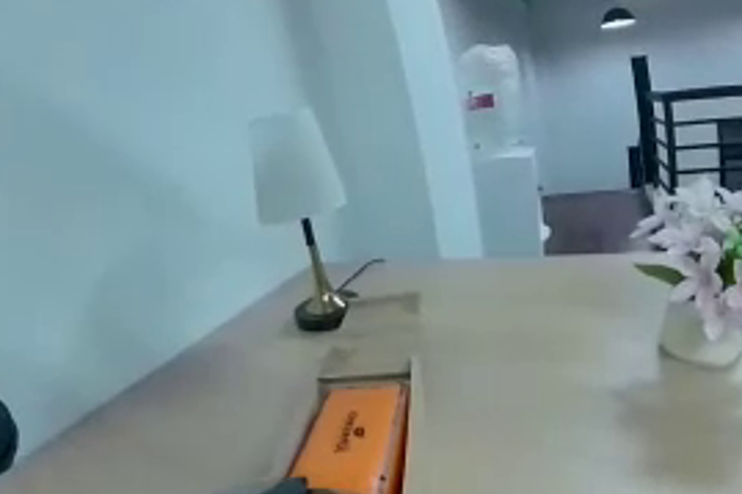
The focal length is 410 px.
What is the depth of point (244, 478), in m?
0.431
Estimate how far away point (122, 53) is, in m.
0.702
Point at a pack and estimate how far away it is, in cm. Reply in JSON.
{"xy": [348, 440], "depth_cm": 34.4}
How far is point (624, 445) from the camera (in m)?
0.327
